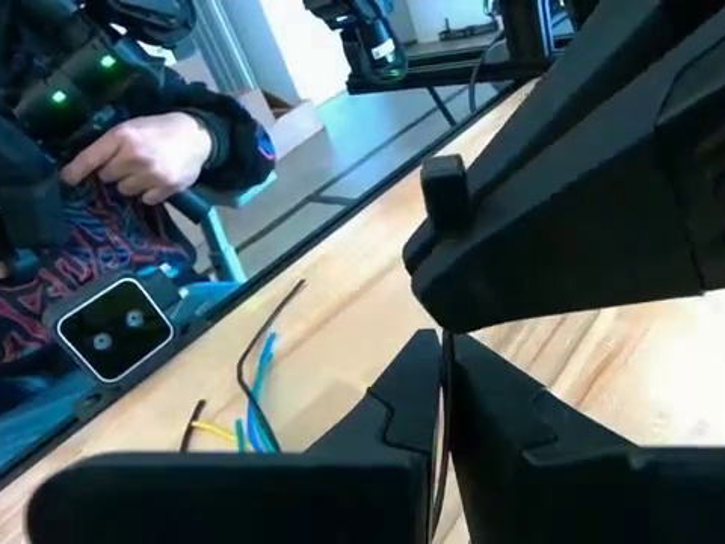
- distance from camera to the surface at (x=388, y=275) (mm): 280
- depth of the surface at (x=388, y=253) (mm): 300
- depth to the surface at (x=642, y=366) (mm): 166
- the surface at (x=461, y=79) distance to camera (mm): 556
